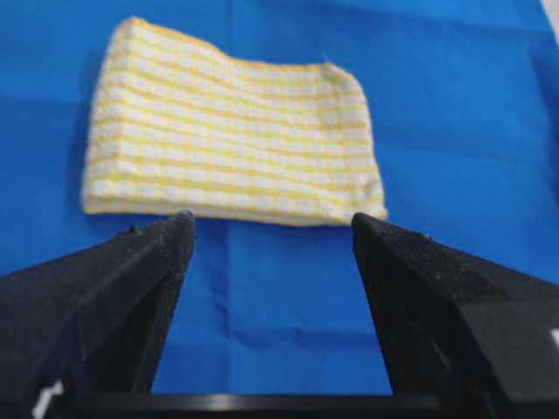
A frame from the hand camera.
the depth at the yellow towel?
About 35.6 centimeters.
